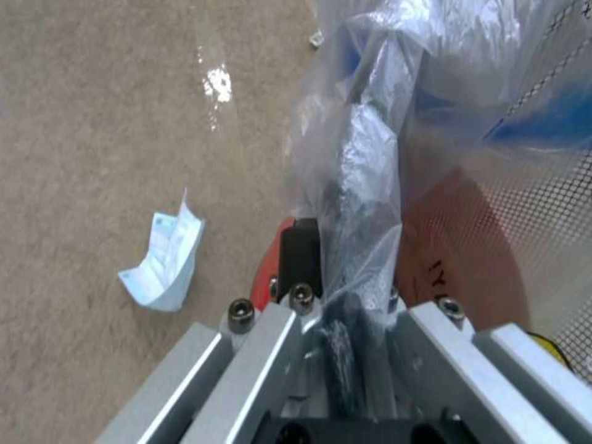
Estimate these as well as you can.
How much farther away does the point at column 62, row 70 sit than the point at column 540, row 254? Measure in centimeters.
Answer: 24 centimeters
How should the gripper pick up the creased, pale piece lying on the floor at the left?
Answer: Pinch it gently by a raised edge so it doesn't tear or slip away.
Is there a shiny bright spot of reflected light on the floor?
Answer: Yes, near the top
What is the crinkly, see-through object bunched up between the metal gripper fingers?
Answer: A clear plastic bag
